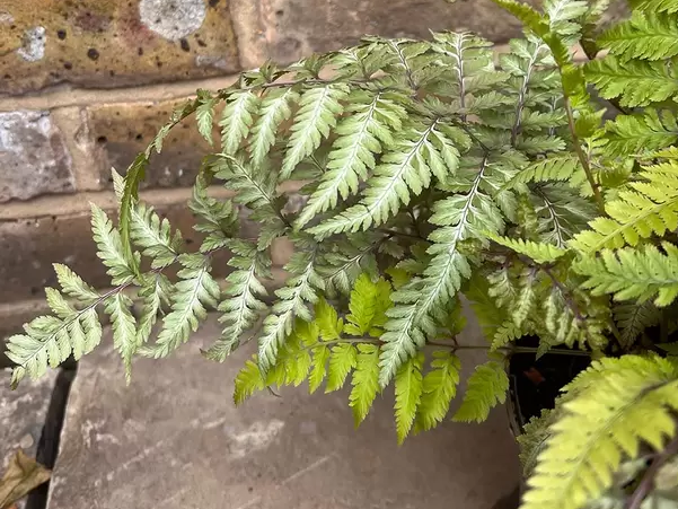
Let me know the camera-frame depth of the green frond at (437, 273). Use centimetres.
43.0 centimetres
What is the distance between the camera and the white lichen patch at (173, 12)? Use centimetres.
59.4 centimetres
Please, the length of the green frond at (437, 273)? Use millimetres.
102 millimetres
